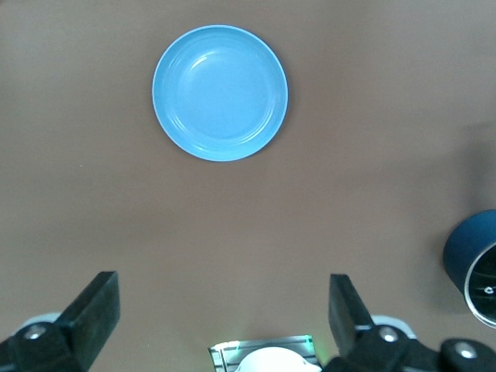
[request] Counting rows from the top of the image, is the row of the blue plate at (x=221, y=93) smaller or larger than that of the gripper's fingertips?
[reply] smaller
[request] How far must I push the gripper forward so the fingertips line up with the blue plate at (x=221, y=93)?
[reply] 39.4 cm
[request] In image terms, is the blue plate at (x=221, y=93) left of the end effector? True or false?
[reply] true
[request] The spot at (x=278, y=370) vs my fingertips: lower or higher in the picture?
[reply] lower
